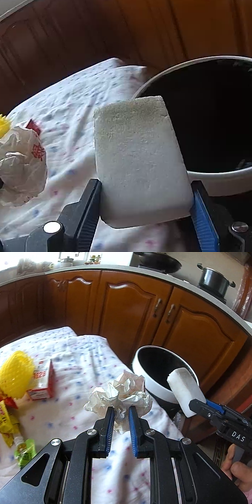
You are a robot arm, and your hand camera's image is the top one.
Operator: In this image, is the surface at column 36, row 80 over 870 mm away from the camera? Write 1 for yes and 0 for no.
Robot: 1
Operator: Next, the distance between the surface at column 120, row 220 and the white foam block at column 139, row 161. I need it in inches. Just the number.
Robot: 1.3
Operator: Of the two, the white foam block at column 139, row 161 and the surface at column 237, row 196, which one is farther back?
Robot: surface at column 237, row 196
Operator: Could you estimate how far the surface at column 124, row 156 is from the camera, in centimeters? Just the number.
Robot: 12.5
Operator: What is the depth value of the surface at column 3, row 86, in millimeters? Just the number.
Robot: 1446
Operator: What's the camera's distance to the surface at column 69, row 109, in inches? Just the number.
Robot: 15.4
